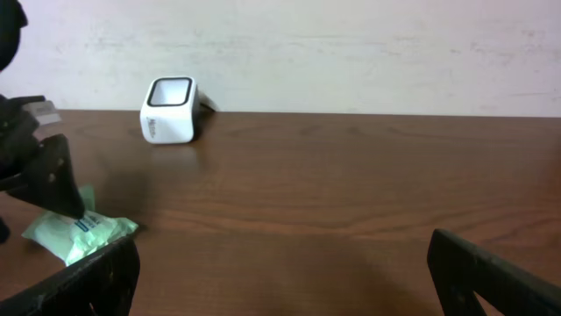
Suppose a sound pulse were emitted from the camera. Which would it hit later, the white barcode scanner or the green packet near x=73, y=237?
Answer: The white barcode scanner.
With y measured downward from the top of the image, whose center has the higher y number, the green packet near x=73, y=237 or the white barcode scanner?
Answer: The green packet.
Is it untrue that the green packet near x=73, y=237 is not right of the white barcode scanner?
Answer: No.
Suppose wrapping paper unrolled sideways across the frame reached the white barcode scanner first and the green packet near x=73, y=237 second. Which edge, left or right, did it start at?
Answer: Right.
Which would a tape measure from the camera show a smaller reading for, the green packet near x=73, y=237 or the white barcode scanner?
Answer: The green packet.
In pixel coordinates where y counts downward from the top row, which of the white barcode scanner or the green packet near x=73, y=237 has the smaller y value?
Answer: The white barcode scanner.
